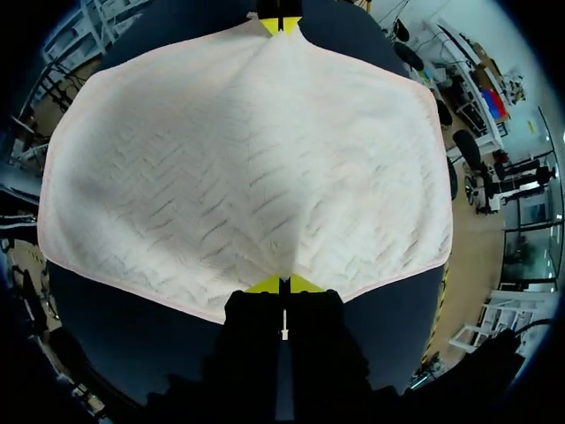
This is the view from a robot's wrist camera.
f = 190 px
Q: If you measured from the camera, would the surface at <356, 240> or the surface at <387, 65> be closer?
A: the surface at <356, 240>
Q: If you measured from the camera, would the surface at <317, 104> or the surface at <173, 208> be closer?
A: the surface at <173, 208>
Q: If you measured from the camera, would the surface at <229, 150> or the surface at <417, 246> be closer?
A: the surface at <229, 150>
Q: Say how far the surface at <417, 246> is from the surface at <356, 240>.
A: around 102 mm
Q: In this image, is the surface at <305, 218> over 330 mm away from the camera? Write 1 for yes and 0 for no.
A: 0
